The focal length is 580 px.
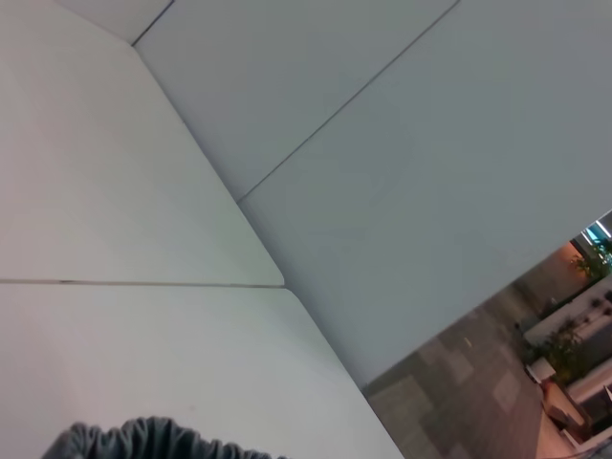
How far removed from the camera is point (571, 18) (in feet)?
2.623

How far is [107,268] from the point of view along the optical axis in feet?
1.962

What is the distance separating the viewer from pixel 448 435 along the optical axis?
2934 millimetres

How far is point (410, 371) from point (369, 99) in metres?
2.475

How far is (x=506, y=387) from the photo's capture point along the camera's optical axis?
4.527 m

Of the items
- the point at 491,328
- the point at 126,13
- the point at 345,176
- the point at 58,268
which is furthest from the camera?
the point at 491,328

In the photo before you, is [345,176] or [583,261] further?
[583,261]

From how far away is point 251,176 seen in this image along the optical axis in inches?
40.09

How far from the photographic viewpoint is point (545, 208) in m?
0.801

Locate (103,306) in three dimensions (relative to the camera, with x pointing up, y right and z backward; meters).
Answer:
(-0.070, -0.185, -0.554)

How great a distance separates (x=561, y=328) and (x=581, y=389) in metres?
0.564

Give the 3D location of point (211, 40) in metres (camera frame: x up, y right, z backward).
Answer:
(0.352, -0.160, -1.074)

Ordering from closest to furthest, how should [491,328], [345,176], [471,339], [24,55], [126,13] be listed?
[24,55], [345,176], [126,13], [471,339], [491,328]

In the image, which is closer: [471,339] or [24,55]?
[24,55]

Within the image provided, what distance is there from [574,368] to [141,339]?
18.696ft

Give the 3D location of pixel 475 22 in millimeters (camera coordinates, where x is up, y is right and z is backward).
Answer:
(307, 257, -857)

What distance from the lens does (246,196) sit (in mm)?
1020

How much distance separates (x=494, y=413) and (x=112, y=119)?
3.583 m

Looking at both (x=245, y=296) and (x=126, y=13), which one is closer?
(x=245, y=296)

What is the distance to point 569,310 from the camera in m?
5.480

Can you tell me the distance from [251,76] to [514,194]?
1.612 ft

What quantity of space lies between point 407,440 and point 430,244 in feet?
6.251

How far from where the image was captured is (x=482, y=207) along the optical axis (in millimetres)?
838
